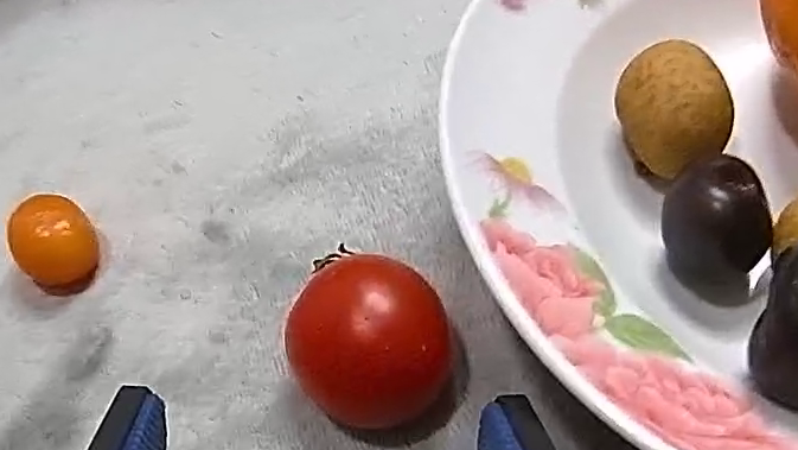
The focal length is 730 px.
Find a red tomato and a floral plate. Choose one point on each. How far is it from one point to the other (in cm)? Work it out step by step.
Red tomato: pixel (369, 341), depth ≈ 12.6 cm
Floral plate: pixel (559, 341), depth ≈ 10.6 cm
Gap across the image ≈ 2.8 cm
Depth gap = 12.6 − 10.6 = 2.0 cm
Straight-line distance = √(gap across the image² + depth gap²) = √(2.8² + 2.0²) = 3.4 cm
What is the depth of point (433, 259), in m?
0.160
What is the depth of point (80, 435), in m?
0.159
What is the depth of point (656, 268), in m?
0.133
